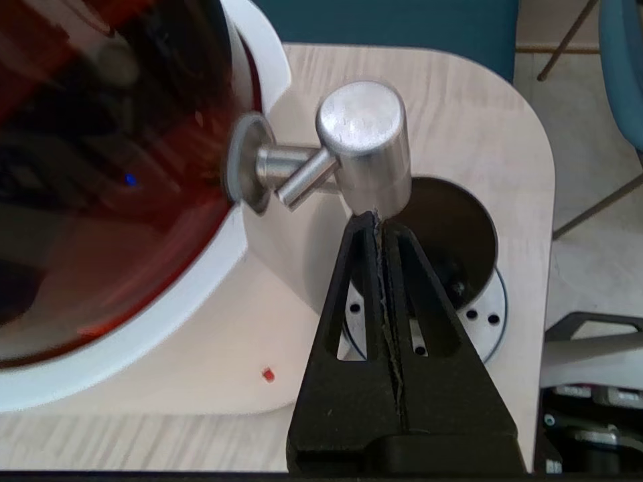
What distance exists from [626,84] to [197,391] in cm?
97.6

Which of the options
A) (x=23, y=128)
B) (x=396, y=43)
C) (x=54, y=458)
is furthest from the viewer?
(x=396, y=43)

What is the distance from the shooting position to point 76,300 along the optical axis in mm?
144

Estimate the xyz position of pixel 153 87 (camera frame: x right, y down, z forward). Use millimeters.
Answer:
(-49, -45, 128)

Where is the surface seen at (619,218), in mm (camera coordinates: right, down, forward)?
(769, -58, 1094)

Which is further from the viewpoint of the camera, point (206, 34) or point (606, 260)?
point (606, 260)

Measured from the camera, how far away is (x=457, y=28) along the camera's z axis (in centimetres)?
85.5

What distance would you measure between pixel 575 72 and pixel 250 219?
1.387 metres

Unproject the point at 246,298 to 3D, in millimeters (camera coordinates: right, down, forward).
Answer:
(-30, 24, 178)

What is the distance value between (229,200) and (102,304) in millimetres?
57

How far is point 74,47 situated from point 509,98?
416mm

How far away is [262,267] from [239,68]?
7.8 cm

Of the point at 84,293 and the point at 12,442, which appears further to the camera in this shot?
the point at 12,442

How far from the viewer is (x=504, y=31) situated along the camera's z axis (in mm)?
857

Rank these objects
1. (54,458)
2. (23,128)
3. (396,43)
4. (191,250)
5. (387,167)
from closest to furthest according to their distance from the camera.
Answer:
(23,128), (387,167), (191,250), (54,458), (396,43)

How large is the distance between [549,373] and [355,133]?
81.0 cm

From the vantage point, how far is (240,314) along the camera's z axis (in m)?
0.181

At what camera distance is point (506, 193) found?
394 millimetres

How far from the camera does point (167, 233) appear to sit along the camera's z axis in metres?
0.151

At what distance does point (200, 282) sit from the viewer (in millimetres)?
158

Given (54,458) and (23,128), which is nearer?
(23,128)

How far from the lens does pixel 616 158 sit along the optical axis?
1.125 metres

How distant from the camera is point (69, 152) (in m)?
0.116
